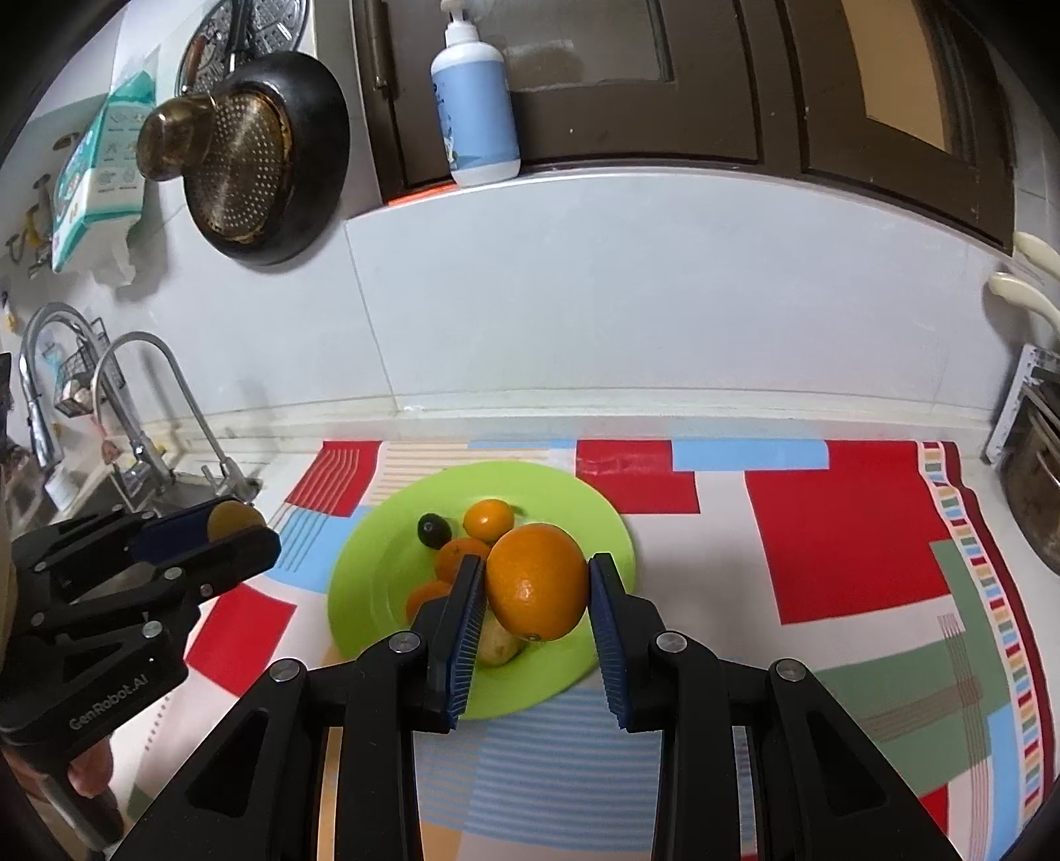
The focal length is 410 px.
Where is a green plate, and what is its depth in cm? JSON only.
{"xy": [384, 563], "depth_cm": 29.1}
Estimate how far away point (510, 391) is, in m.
0.38
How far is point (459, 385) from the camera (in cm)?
38.1
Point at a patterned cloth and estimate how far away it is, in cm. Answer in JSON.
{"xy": [855, 560], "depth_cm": 23.5}
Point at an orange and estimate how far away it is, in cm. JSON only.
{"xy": [535, 569], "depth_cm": 10.5}
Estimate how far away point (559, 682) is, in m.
0.20
